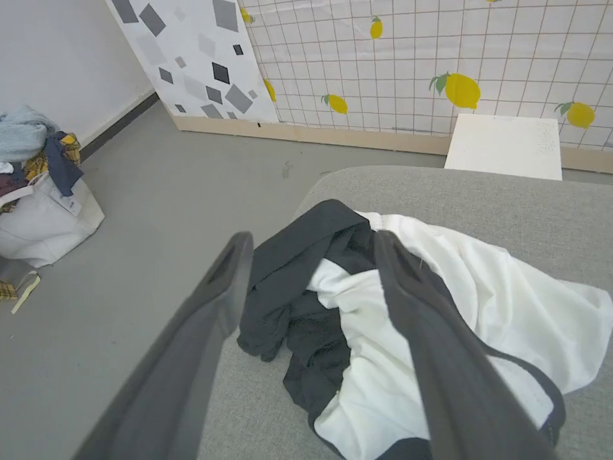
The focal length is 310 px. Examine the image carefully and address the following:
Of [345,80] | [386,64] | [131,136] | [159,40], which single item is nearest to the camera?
[386,64]

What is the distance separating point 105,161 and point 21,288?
66.6cm

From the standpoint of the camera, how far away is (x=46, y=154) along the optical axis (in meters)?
0.940

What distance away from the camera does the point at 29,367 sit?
2.610ft

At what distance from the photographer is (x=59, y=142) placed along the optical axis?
95.8cm

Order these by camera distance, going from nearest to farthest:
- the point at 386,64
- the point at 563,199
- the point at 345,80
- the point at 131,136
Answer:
1. the point at 563,199
2. the point at 386,64
3. the point at 345,80
4. the point at 131,136

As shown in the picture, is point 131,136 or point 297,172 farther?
point 131,136

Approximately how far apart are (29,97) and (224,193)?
954mm

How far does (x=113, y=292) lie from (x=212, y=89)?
760 millimetres

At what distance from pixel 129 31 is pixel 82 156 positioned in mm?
693

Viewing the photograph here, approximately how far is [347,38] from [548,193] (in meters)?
0.661

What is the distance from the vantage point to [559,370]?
0.211m

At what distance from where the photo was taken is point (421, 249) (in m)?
0.274

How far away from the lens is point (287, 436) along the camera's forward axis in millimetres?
243

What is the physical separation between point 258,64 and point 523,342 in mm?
992

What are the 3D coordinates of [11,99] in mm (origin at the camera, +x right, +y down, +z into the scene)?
(-1166, -512, 1149)

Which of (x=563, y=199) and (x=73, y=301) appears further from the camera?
(x=73, y=301)

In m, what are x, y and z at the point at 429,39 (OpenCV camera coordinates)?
(0.286, -0.446, 0.714)

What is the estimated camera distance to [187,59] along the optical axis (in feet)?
3.438

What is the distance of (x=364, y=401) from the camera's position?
0.650ft

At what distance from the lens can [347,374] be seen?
0.209 m

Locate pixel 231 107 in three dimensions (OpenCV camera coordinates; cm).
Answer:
(-28.2, -45.7, 114.8)

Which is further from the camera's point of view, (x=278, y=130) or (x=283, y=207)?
(x=278, y=130)
